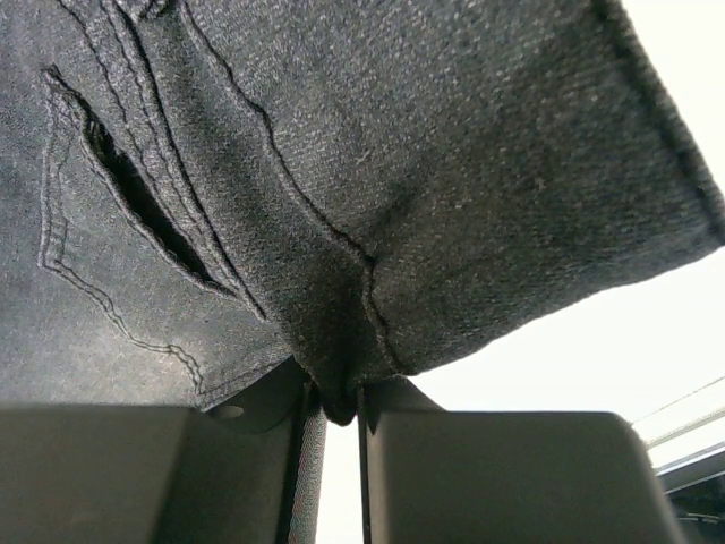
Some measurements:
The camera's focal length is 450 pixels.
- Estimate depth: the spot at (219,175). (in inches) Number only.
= 4.5
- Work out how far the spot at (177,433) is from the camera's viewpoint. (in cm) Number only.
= 3.7
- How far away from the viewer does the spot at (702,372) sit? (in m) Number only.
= 0.197
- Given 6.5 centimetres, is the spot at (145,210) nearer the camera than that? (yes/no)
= no
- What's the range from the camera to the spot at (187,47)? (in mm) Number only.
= 104
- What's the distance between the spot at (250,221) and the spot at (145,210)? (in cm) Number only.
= 4.2
